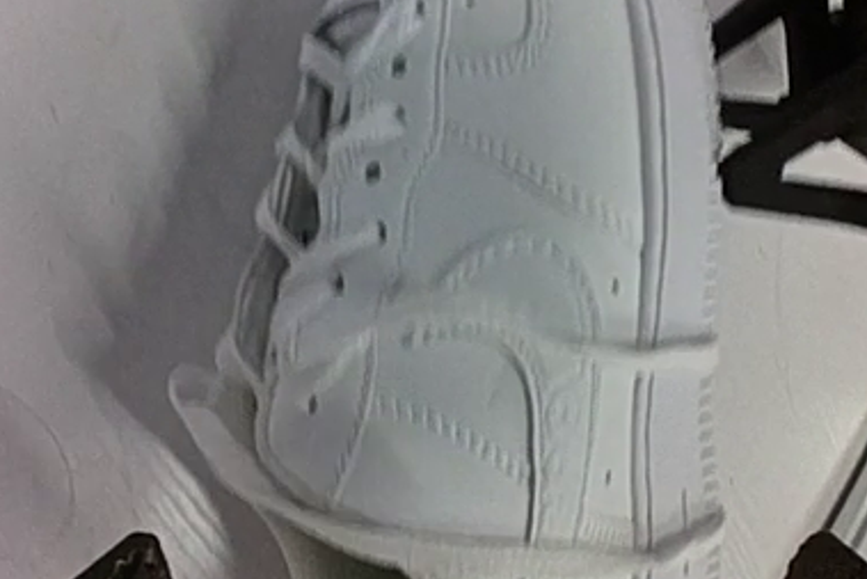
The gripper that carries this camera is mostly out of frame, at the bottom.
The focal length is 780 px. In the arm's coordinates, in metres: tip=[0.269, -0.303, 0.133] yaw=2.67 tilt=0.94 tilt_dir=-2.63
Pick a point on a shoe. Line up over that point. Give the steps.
Shoe: at (454, 397)
Going straight down, the gripper lands at: (332, 529)
Gap right in the picture ≈ 0.019 m
Gap up in the picture ≈ 0.026 m
Picture right, in the arm's axes = (cos(yaw), sin(yaw)) = (cos(2.67), sin(2.67)) = (-0.891, 0.454)
Picture up, in the arm's axes = (-sin(yaw), cos(yaw)) = (-0.454, -0.891)
Move = gap right × picture right + gap up × picture up = 0.019 × (-0.891, 0.454) + 0.026 × (-0.454, -0.891) = (-0.029, -0.015) m
New position = tip + move = (0.269, -0.303) + (-0.029, -0.015) = (0.240, -0.318) m
Length of the move = √((-0.029)² + (-0.015)²) = 0.033 m
Lined up already (within 0.02 m)? 0.033 ≥ 0.02, so no
